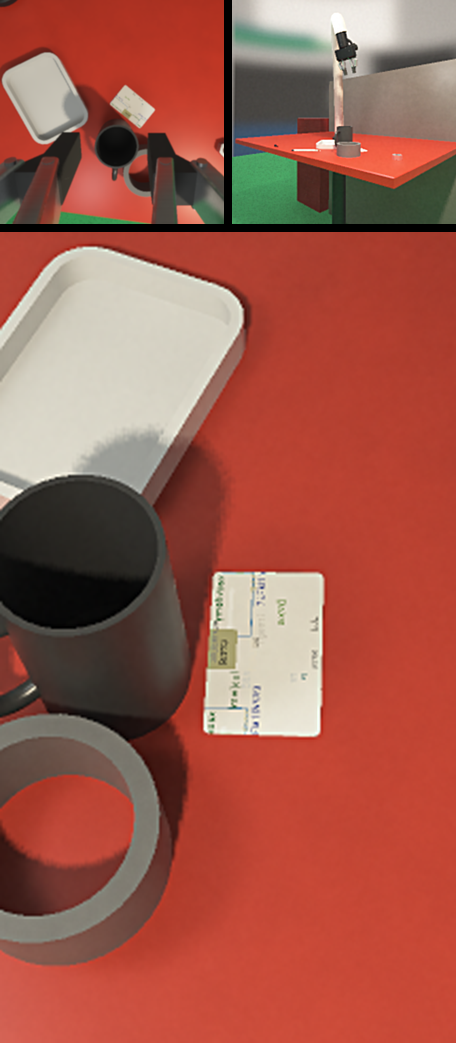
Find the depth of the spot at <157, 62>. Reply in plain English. Estimated at 472mm.
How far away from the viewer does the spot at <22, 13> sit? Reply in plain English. The depth is 470mm.
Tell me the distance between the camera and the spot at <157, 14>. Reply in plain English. It's 465mm away.
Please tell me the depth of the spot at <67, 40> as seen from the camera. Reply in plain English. I'd say 472mm.
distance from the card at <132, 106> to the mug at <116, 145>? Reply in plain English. Just about 92mm.
